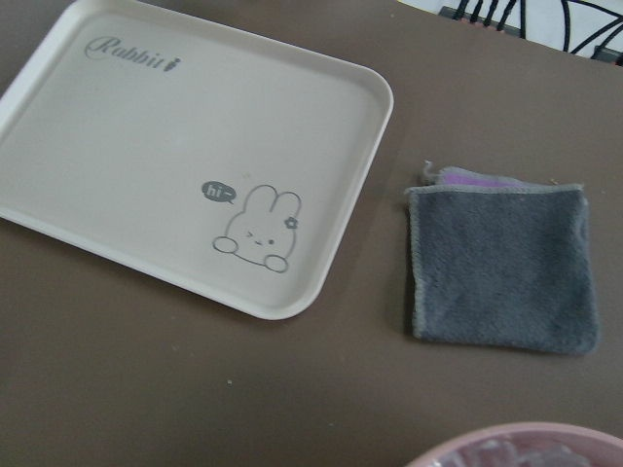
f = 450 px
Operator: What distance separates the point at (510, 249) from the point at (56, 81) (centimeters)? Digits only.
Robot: 39.7
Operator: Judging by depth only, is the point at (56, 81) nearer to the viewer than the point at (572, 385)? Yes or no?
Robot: No.
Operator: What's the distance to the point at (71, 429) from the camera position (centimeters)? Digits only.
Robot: 29.9
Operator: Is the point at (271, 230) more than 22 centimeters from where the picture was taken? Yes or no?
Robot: Yes.
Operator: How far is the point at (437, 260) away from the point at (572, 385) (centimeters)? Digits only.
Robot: 12.1
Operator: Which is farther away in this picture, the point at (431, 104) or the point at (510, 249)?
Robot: point at (431, 104)
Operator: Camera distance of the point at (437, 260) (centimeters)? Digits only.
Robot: 32.1
